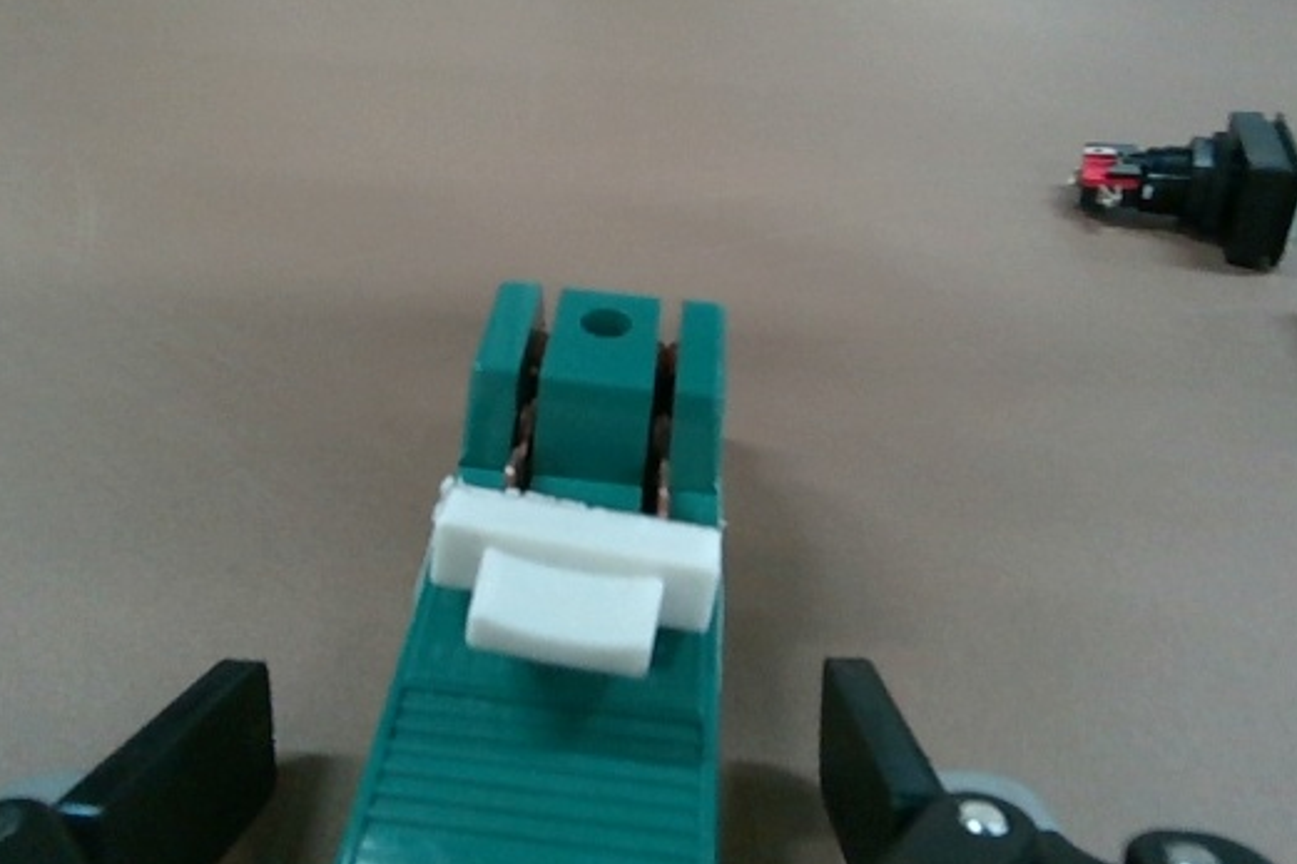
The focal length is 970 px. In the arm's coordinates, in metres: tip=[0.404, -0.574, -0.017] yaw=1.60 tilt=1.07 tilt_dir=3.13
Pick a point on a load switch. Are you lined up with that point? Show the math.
Load switch: pixel (556, 713)
Spot straight below the gripper: (542, 714)
Offset right in the picture ≈ 0.002 m
Offset up in the picture ≈ -0.027 m
Picture right, in the arm's axes = (cos(yaw), sin(yaw)) = (cos(1.60), sin(1.60)) = (-0.029, 1.000)
Picture up, in the arm's axes = (-sin(yaw), cos(yaw)) = (-1.000, -0.029)
Move = offset right · picture right + offset up · picture up = 0.002 · (-0.029, 1.000) + (-0.027) · (-1.000, -0.029) = (0.027, 0.003) m
New position = tip + move = (0.404, -0.574) + (0.027, 0.003) = (0.431, -0.571) m
Distance to move = √(0.027² + 0.003²) = 0.027 m
Lined up (within 0.02 m)? 0.027 ≥ 0.02, so no
